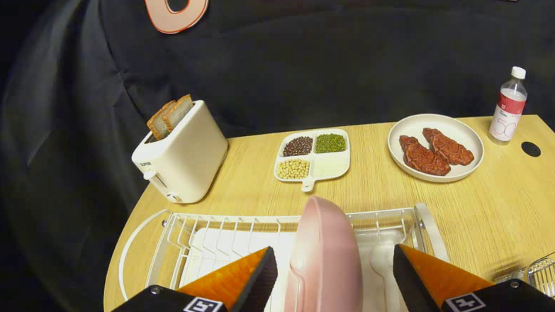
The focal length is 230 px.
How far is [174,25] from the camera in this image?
526 millimetres

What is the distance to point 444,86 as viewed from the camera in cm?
43.7

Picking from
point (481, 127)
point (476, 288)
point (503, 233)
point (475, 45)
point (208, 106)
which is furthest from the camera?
point (208, 106)

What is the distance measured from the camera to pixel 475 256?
0.664 feet

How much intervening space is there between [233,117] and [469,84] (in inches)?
26.97

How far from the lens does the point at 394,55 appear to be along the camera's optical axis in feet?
1.418

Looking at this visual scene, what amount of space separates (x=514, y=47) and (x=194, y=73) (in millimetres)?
884

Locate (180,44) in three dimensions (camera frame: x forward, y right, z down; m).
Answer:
(0.570, -0.308, -0.364)

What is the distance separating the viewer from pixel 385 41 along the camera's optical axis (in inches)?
16.35

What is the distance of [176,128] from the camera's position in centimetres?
42.5

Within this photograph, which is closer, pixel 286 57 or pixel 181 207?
pixel 181 207

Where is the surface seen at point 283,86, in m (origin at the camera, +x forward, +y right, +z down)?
(0.586, 0.010, -0.208)

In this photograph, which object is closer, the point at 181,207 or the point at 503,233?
the point at 503,233

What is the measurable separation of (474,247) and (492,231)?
0.045 metres

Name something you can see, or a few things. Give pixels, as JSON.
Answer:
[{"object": "upright pink round plate", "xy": [325, 288]}, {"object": "white wire rack", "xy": [184, 231]}]

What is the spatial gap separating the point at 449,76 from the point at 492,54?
0.466 ft

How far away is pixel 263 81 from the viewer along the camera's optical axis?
595 mm

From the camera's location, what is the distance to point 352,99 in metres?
0.552
